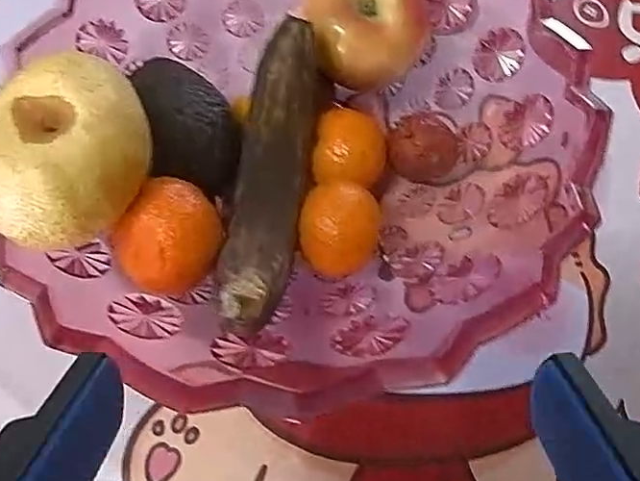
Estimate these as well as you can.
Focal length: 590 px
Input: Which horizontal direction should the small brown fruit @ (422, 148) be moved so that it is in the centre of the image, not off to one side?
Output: left
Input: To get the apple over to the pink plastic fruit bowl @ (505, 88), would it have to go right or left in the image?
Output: right
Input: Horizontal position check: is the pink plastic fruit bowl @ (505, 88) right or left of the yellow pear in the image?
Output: right
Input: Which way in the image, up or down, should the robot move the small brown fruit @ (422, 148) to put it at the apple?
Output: up
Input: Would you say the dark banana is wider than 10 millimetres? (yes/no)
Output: yes
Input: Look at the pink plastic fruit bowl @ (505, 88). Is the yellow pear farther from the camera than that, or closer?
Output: closer
